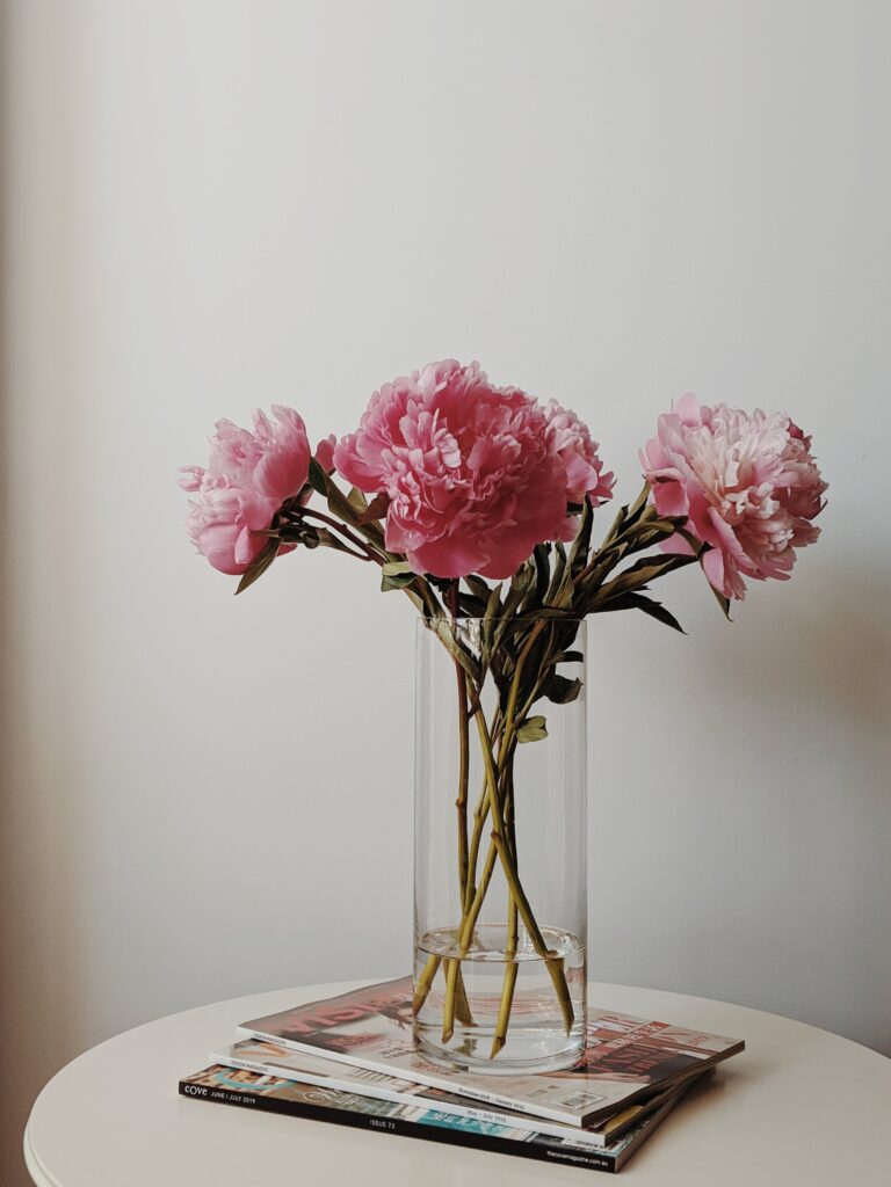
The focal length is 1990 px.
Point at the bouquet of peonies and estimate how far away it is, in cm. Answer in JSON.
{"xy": [508, 559], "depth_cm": 119.6}
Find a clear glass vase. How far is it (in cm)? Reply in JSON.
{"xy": [499, 843], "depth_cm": 125.6}
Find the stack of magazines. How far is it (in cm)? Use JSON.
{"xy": [446, 1100], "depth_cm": 119.6}
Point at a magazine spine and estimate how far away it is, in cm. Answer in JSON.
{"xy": [400, 1127], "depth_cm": 118.5}
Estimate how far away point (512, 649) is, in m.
1.263
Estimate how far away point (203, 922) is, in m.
1.673
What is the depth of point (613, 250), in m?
1.560
